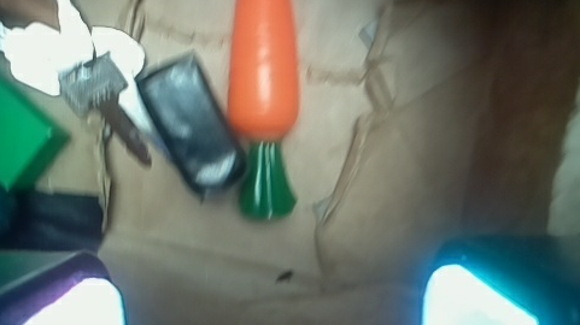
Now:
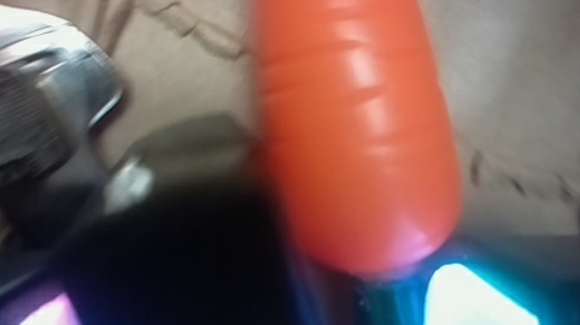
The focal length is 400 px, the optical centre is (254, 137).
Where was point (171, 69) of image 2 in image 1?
[165, 47]
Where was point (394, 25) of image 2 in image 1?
[248, 13]
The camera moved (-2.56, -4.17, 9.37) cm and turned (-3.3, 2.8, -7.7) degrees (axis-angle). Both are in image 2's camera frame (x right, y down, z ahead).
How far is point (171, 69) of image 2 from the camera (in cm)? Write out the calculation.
Match in image 1: (165, 47)
Lens distortion: small
Without the rotation = (165, 47) rotated by (3.3, -2.8, 7.7) degrees = (158, 8)
Shift in y = 8 - 69 = -61 px
Pixels from centre = 8 - 137 = -129 px
Depth = (focal length * move down - pixels from centre * move ahead) / shift = (400 * (-4.17) - (-129) * 9.37) / (-61) = (-1668 - (-1208.73)) / (-61) = -459.27 / (-61) = 7.5 cm
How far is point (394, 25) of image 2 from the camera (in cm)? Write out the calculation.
Match in image 1: (248, 13)
Lens distortion: small
Without the rotation = (248, 13) rotated by (3.3, -2.8, 7.7) degrees = (247, -14)
Shift in x = 247 - 394 = -147 px
Pixels from centre = 247 - 254 = -7 px
Depth = (focal length * move right - pixels from centre * move ahead) / shift = (400 * (-2.56) - (-7) * 9.37) / (-147) = (-1024 - (-65.59)) / (-147) = -958.41 / (-147) = 6.5 cm
